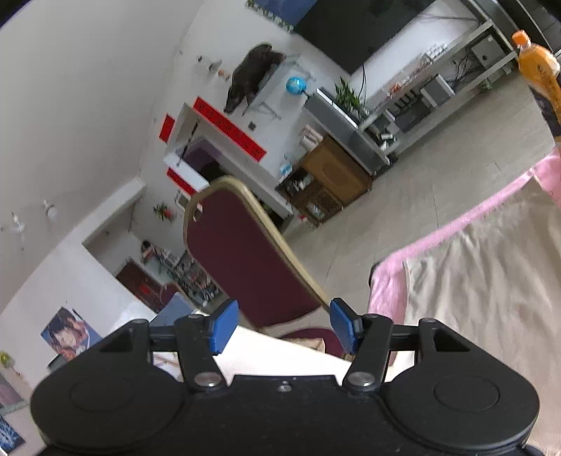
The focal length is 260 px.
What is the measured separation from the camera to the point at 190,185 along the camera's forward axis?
3651mm

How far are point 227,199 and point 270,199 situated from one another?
333.1 centimetres

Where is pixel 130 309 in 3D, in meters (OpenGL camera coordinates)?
(-2.004, -0.861, -2.869)

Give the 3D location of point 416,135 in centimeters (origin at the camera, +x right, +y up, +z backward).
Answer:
(119.3, 97.9, -203.7)

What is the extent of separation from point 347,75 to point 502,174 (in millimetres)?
1630

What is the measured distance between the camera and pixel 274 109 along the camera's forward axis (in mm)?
2451

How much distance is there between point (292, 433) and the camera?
0.040 m

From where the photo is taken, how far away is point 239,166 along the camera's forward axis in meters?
3.450

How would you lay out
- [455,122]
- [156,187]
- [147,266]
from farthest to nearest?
1. [147,266]
2. [156,187]
3. [455,122]

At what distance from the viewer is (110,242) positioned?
14.056 ft

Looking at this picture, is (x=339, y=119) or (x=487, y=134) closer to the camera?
(x=487, y=134)

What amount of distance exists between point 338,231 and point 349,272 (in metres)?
0.689

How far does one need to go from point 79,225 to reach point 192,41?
2.939 m

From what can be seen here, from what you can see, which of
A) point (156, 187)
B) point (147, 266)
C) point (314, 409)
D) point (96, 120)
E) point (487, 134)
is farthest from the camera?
point (147, 266)

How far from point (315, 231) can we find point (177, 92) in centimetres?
242.4

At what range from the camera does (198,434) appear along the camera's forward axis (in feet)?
0.122

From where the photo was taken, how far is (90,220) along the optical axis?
3121 mm

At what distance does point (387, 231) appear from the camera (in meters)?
1.630

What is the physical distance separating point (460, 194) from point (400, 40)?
4.852 ft

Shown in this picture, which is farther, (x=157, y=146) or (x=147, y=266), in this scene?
(x=147, y=266)

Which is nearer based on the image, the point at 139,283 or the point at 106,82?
the point at 106,82

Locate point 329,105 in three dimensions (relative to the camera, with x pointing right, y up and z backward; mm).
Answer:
(385, 1212, -2066)

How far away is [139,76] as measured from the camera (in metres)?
2.129
